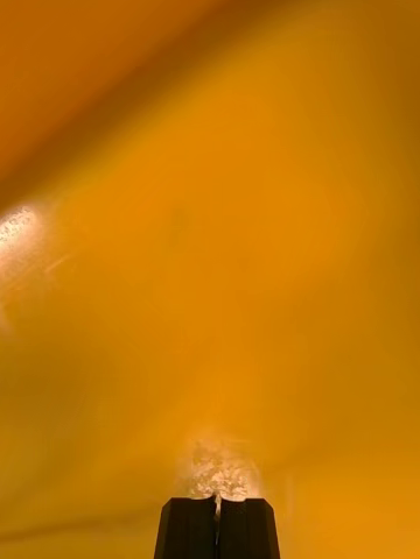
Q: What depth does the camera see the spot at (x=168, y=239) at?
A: Around 12.6 centimeters.
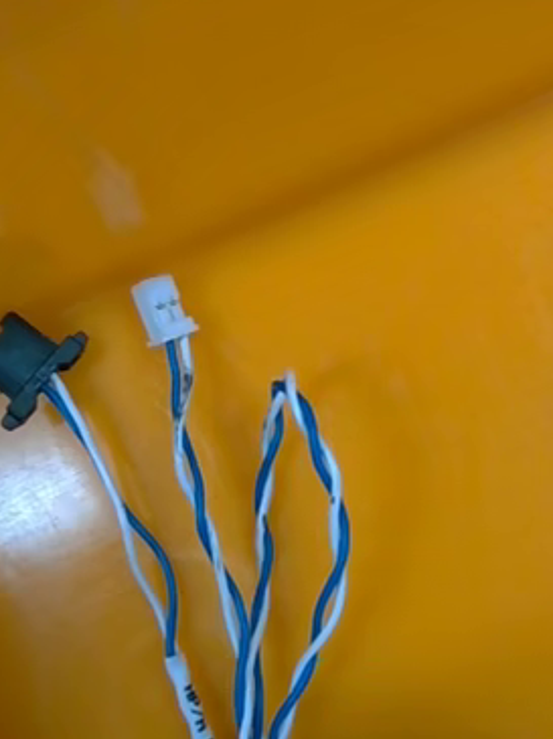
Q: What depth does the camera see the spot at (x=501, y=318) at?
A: Around 10.4 centimeters.
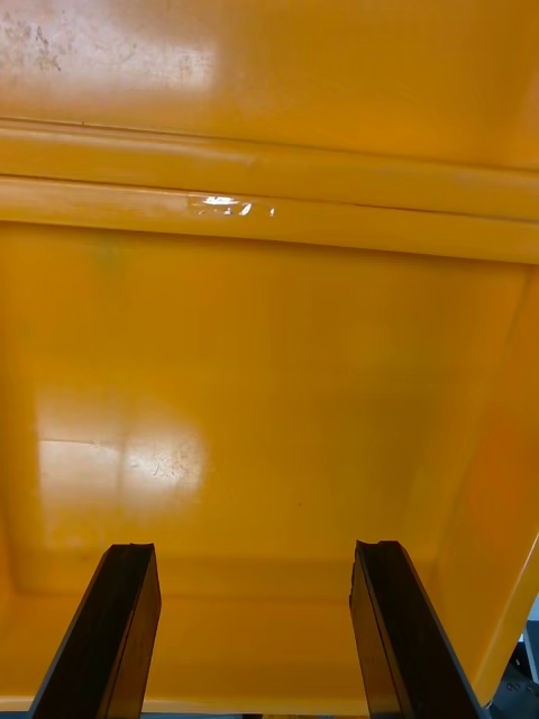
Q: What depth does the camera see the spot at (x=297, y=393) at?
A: Around 25.7 centimeters.
